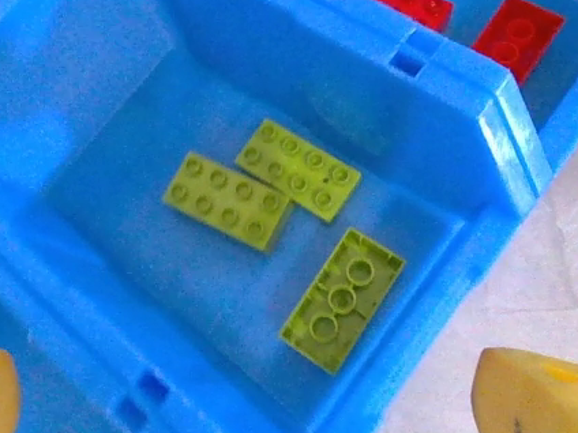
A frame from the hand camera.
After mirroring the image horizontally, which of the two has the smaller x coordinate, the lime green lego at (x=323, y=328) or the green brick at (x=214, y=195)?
the lime green lego

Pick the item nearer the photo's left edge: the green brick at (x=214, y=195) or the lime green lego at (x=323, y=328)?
the green brick

